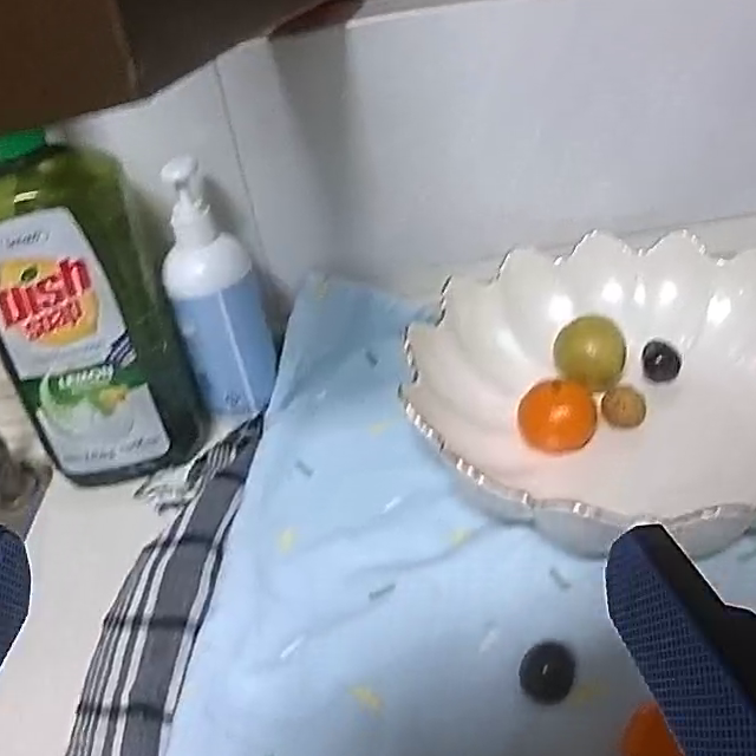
Which wording, closer to or farther from, turns 'the loose orange mandarin seen at x=652, y=753 is ___ the lens than the white-and-blue pump bottle seen at x=215, y=310' into a correct statement?
a: closer to b: farther from

a

If you scanned the image starting at its left edge, which would you reach last, the white-and-blue pump bottle seen at x=215, y=310 or the loose orange mandarin seen at x=652, y=753?
a: the white-and-blue pump bottle b: the loose orange mandarin

b

Looking from the camera, where would a wedge on the loose orange mandarin seen at x=652, y=753 stop it from drifting sideways into the white-and-blue pump bottle seen at x=215, y=310, left or right?
a: left b: right

a

A puck slides from the green dish-soap bottle seen at x=73, y=327 horizontally toward the right border of the image. Will it go over the image's central vertical line?
a: no b: yes

b

Which side should I shove the green dish-soap bottle seen at x=73, y=327 from, right or left, so it slides out of the frame across the more distant side edge?
a: right b: left

b

If the camera fired its flash, would the white-and-blue pump bottle seen at x=215, y=310 catch less of that light than the loose orange mandarin seen at x=652, y=753?
a: no b: yes

b

